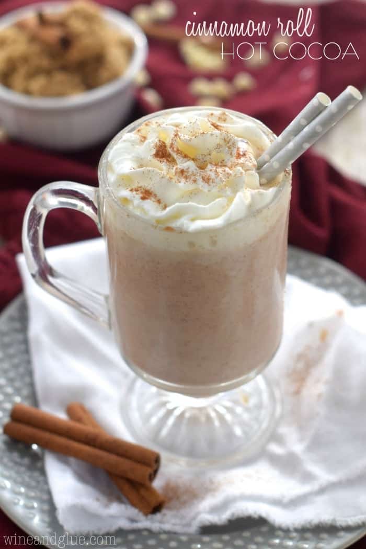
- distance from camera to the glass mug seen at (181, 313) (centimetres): 49.1
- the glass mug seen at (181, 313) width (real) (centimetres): 8.0
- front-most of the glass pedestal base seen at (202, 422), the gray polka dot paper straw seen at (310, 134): gray polka dot paper straw
